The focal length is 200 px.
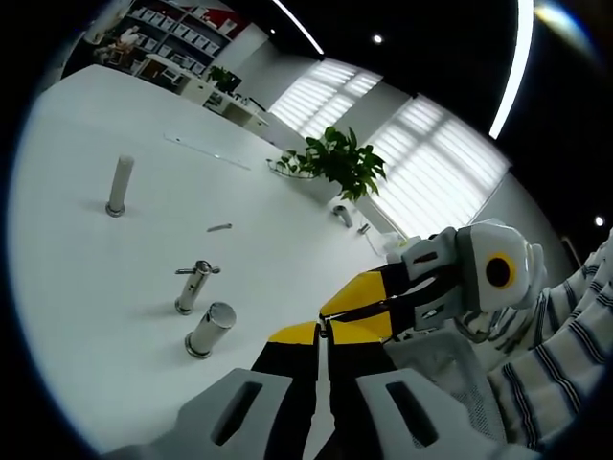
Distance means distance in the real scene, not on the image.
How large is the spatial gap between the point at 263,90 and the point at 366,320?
202.83 inches

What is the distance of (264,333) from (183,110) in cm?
78.6

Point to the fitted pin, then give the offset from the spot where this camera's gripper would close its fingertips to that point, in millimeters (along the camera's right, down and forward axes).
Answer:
(194, 286), offset (-99, -19, 15)

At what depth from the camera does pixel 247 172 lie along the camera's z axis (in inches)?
20.95

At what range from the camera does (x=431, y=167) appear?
7.103 ft

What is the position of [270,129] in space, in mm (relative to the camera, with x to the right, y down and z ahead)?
(-929, -1997, 3436)

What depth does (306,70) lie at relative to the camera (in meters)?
3.289

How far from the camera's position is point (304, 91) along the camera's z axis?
3236 millimetres

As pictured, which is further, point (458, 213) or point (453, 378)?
point (458, 213)

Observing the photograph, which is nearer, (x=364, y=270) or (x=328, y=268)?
(x=328, y=268)

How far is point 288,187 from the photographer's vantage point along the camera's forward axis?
0.730 meters

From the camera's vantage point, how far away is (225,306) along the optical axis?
11.9 centimetres

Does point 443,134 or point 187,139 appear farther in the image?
point 443,134

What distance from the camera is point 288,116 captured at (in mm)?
3311

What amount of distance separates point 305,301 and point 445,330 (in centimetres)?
26.0

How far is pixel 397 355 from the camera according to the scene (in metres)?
0.298

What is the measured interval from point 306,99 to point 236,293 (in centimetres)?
393.7

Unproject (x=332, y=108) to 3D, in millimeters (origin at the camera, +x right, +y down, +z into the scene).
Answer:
(227, -2086, 2905)
